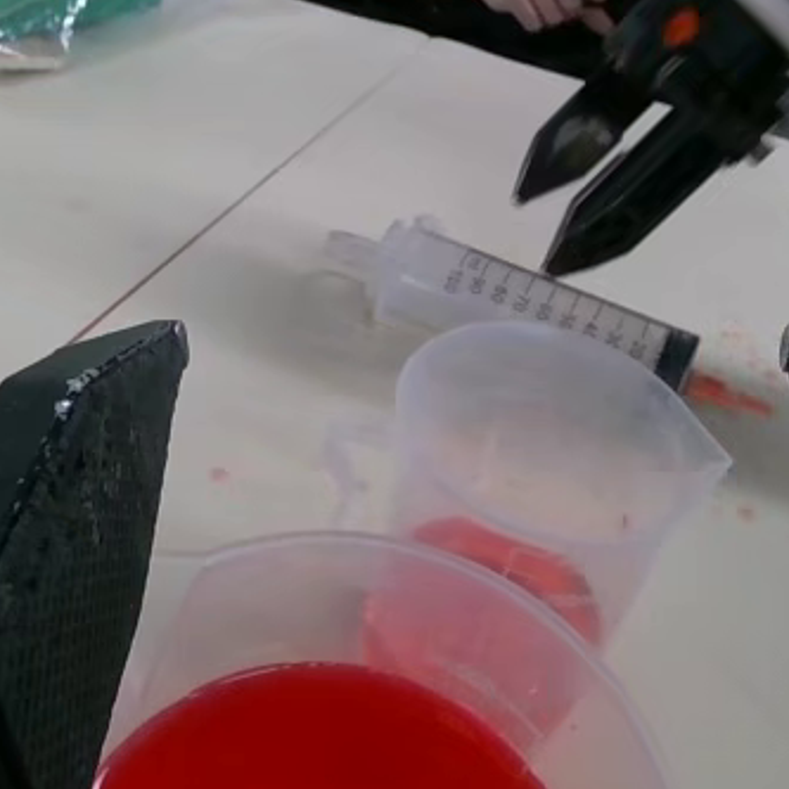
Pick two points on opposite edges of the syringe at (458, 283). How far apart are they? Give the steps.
Physical size ≈ 16.7 cm
Endpoints: (327, 254), (697, 337)
Size in the image = √((697 − 327)² + (337 − 254)²) = 379 px
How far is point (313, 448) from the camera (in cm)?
32.3
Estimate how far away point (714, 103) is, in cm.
29.3
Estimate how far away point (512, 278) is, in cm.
36.6
